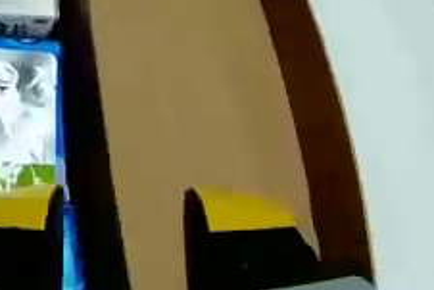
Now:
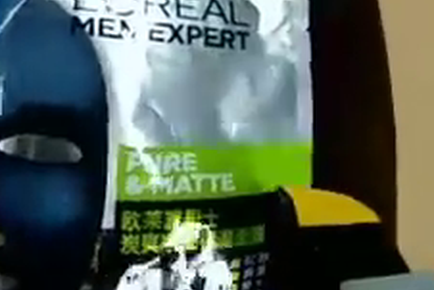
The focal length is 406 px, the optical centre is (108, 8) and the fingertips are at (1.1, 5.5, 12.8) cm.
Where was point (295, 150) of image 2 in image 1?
[41, 163]
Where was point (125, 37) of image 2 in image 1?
out of view
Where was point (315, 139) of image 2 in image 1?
[66, 156]
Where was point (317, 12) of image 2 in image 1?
[69, 74]
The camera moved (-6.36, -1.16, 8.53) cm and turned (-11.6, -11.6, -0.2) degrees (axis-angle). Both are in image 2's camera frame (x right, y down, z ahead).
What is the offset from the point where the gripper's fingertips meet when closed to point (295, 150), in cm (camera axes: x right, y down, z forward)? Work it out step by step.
Same point in image 1: (41, 163)
Lens distortion: too large to triangulate
Depth by eye ≈ 13.6 cm
Right of the camera ≈ 7.1 cm
Down from the camera ≈ 5.4 cm
From the fingertips = (right, down, depth) - fingertips = (7.1, 5.4, 13.6) - (1.1, 5.5, 12.8) = (6.0, -0.1, 0.8) cm
Would closing now pinch that exact spot? no
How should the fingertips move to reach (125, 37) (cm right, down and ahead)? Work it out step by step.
Same point in image 1: out of view, so can't triangulate
Depth by eye ≈ 13.8 cm
Right of the camera = (x - centre x) × depth / focal length = (125 - 108) × 13.8 / 406 = 0.6 cm
Down from the camera = (y - centre y) × depth / focal length = (37 - 8) × 13.8 / 406 = 1.0 cm
From the fingertips = (right, down, depth) - fingertips = (0.6, 1.0, 13.8) - (1.1, 5.5, 12.8) = (-0.5, -4.5, 1.0) cm
Would closing now pinch that exact spot? no
